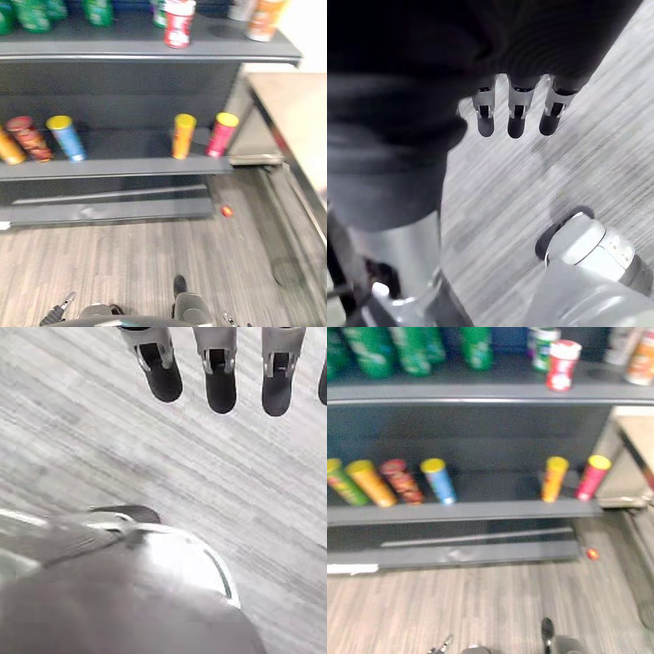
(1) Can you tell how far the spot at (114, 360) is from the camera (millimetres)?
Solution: Around 627 millimetres.
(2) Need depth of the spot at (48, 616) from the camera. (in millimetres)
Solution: Around 150 millimetres.
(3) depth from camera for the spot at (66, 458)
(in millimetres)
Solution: Around 613 millimetres.
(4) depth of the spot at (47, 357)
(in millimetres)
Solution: Around 624 millimetres.
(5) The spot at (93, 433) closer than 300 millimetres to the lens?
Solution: No.
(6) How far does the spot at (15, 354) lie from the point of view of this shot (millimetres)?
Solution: Around 622 millimetres.
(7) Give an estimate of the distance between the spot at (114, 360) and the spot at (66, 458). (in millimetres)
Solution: Around 169 millimetres.
